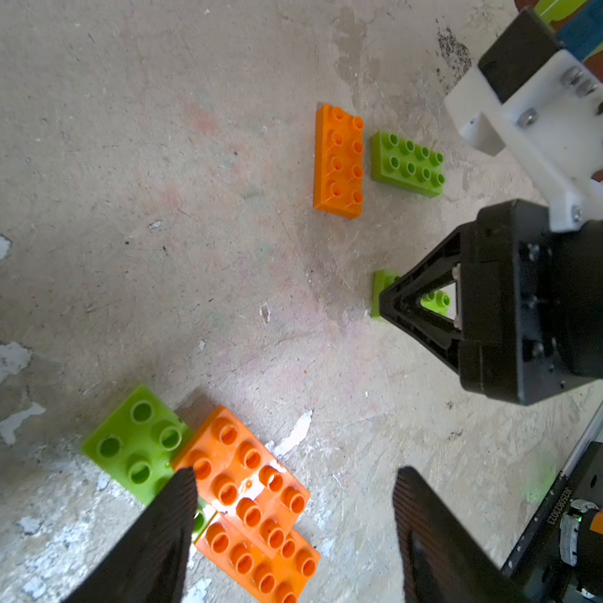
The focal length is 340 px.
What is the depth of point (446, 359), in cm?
16.4
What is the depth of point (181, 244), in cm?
17.1
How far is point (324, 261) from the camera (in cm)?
21.3
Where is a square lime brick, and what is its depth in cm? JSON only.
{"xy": [134, 443], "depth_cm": 14.2}
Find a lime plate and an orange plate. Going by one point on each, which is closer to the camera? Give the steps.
Lime plate: pixel (408, 162), depth ≈ 24.9 cm
Orange plate: pixel (337, 162), depth ≈ 21.1 cm
Compare the depths: 21.1 < 24.9
Answer: orange plate
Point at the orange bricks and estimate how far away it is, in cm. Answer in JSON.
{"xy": [249, 486], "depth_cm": 15.5}
